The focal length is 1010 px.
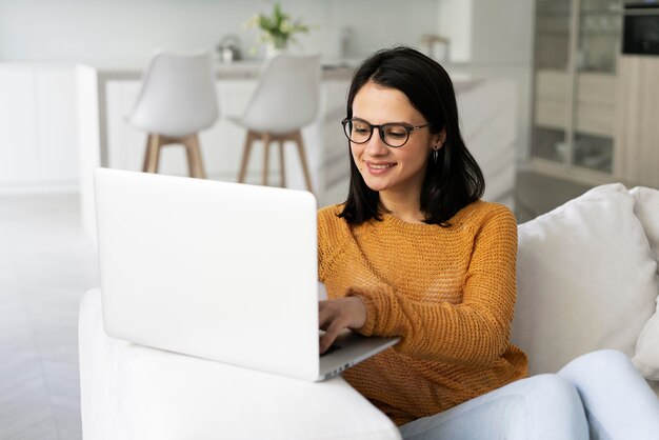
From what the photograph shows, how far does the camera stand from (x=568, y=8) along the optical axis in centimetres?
718

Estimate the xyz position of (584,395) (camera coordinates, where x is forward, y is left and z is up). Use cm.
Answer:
(148, -37, -26)

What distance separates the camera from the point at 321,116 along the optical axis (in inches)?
220

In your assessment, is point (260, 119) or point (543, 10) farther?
point (543, 10)

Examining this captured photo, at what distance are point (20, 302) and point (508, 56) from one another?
15.1ft

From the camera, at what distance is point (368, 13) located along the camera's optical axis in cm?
766

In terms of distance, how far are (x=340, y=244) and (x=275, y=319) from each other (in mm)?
543

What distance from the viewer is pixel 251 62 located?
7.38m

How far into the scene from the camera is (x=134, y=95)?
6.75 metres

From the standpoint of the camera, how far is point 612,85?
22.3 feet

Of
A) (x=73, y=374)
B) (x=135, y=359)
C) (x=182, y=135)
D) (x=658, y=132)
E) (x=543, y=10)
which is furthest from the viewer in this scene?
(x=543, y=10)

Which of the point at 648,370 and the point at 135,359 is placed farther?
the point at 648,370

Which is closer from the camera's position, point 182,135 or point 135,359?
point 135,359

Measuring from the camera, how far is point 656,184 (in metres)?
6.39

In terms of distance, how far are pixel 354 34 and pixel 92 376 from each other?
6269mm

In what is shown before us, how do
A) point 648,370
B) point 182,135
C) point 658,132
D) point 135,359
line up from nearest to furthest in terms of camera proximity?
point 135,359
point 648,370
point 182,135
point 658,132

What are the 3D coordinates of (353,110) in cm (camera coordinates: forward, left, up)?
(175, -4, 19)

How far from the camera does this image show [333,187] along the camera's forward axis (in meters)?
5.40

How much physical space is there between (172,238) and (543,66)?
655 cm

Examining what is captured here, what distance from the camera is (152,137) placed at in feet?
17.3

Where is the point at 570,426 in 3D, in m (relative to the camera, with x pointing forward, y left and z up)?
(1.36, -0.32, -0.28)

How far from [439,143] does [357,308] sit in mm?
492

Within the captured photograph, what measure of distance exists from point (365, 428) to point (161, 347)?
35 cm
